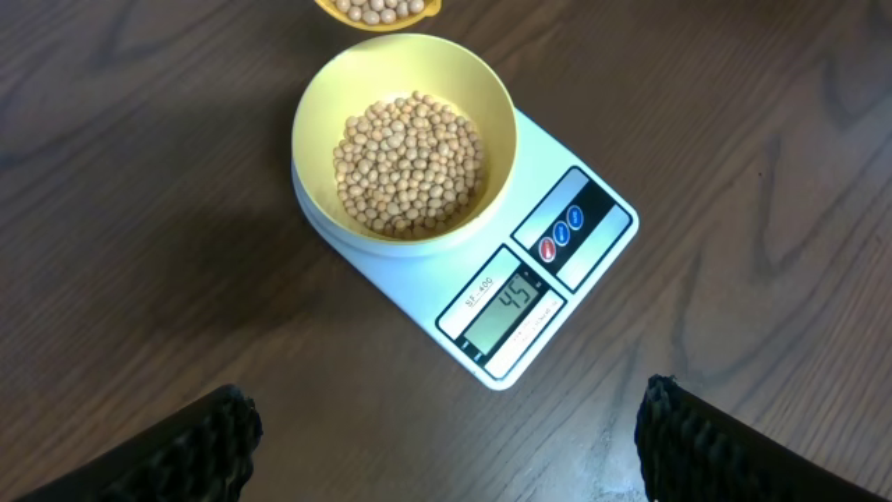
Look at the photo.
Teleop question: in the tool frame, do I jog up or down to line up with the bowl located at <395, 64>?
up
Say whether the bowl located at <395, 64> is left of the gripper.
yes
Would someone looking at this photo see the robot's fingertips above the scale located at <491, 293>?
no
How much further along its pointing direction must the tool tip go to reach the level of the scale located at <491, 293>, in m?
approx. 0.174 m
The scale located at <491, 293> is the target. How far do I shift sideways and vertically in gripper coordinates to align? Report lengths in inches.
1.0 in right, then 3.0 in down
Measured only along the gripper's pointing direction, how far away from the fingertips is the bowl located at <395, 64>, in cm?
approx. 22.1 cm
